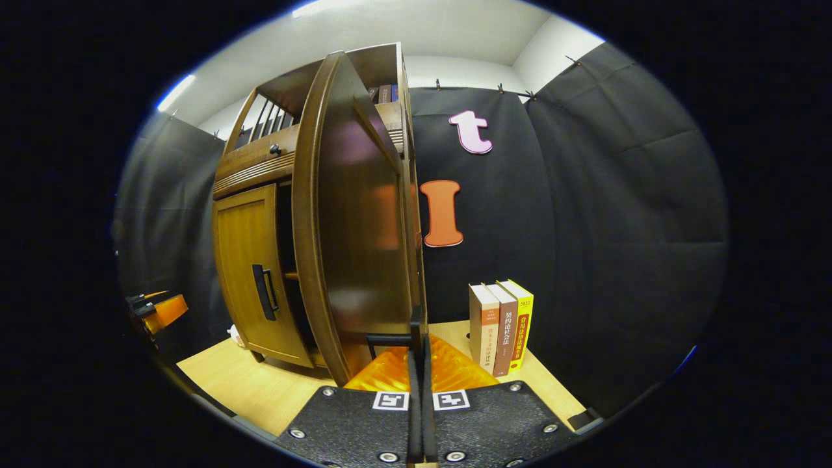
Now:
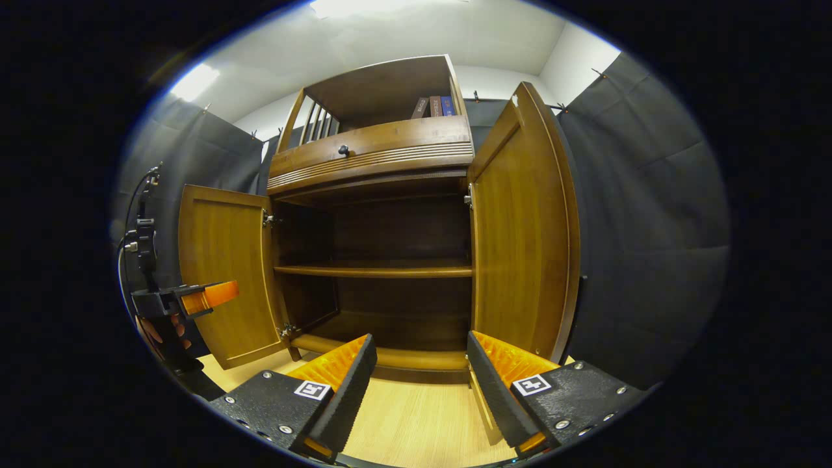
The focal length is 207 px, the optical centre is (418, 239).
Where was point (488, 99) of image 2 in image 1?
[451, 87]
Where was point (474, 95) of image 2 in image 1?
[436, 83]
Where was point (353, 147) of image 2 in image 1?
[286, 144]
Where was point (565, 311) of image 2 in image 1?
moved
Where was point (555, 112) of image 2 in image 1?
[522, 99]
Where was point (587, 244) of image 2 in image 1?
[554, 236]
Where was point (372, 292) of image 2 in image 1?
hidden
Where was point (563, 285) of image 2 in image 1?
moved
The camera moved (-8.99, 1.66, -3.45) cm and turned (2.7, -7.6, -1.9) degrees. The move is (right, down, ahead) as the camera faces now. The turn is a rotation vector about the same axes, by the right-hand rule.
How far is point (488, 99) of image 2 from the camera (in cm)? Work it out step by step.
Match in image 1: (451, 87)
Lens distortion: too large to triangulate
Depth by eye ≈ 95.2 cm
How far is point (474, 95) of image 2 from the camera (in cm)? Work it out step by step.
Match in image 1: (436, 83)
Lens distortion: too large to triangulate
Depth by eye ≈ 97.3 cm
